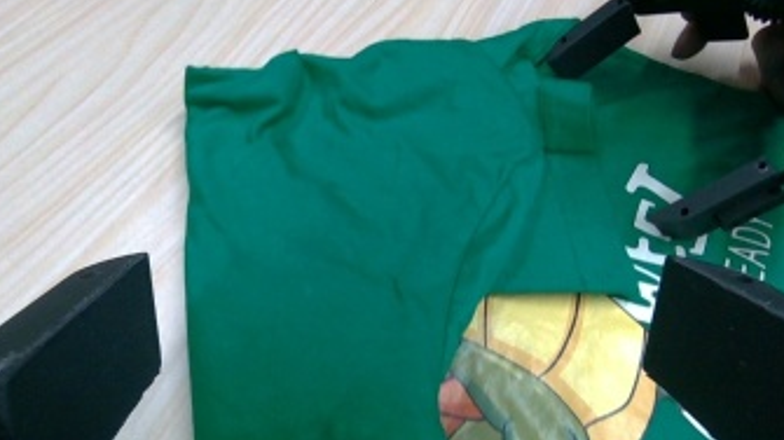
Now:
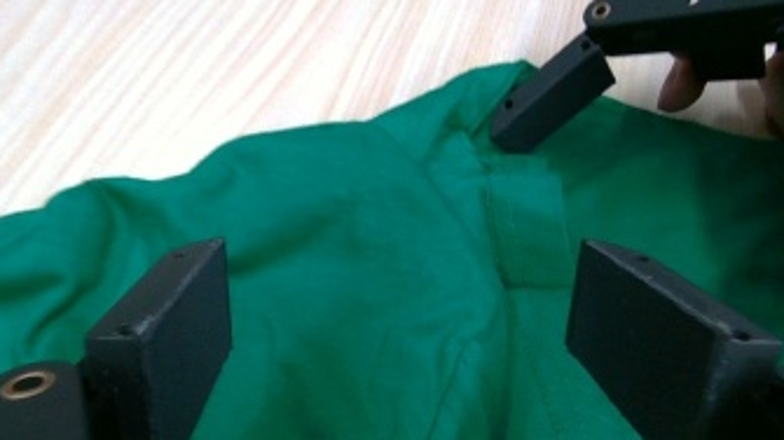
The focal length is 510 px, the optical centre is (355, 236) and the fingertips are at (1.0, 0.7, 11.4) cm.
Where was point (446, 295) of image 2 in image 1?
[507, 138]
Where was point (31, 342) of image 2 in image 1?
[259, 134]
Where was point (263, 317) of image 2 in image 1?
[395, 141]
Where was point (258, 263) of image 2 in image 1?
[392, 112]
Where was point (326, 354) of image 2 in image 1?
[430, 161]
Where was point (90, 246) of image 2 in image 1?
[292, 88]
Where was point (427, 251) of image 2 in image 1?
[498, 115]
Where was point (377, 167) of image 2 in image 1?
[472, 65]
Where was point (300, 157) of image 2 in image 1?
[423, 55]
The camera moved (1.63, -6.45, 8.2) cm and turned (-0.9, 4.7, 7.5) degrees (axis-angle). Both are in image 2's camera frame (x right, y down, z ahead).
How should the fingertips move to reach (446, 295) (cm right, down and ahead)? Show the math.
Match in image 1: (507, 138)
Lens distortion: small
Corrected for the turn = (507, 138) rotated by (0.9, -4.7, -7.5) degrees = (449, 116)
Parallax in y = 116 - 295 = -179 px
Pixels from centre = 116 - 236 = -120 px
Depth = (focal length * move down - pixels from centre * move ahead) / parallax = (510 * (-6.45) - (-120) * 8.2) / (-179) = (-3289.5 - (-984)) / (-179) = -2305.5 / (-179) = 12.9 cm
Right of the camera = (x - centre x) * depth / focal length = (446 - 355) * 12.9 / 510 = 2.3 cm
Down from the camera = (y - centre y) * depth / focal length = (295 - 236) * 12.9 / 510 = 1.5 cm
Offset = (right, down, depth) - fingertips = (2.3, 1.5, 12.9) - (1.0, 0.7, 11.4) = (1.3, 0.8, 1.5) cm
Between the fingers? maybe
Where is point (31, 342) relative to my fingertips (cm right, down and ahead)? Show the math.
Match in image 1: (259, 134)
Lens distortion: small
Corrected for the turn = (259, 134) rotated by (0.9, -4.7, -7.5) degrees = (201, 140)
Parallax in y = 140 - 342 = -202 px
Pixels from centre = 140 - 236 = -96 px
Depth = (focal length * move down - pixels from centre * move ahead) / parallax = (510 * (-6.45) - (-96) * 8.2) / (-202) = (-3289.5 - (-787.2)) / (-202) = -2502.3 / (-202) = 12.4 cm
Right of the camera = (x - centre x) * depth / focal length = (31 - 355) * 12.4 / 510 = -7.9 cm
Down from the camera = (y - centre y) * depth / focal length = (342 - 236) * 12.4 / 510 = 2.6 cm
Offset = (right, down, depth) - fingertips = (-7.9, 2.6, 12.4) - (1.0, 0.7, 11.4) = (-8.9, 1.9, 1.0) cm
Between the fingers? no
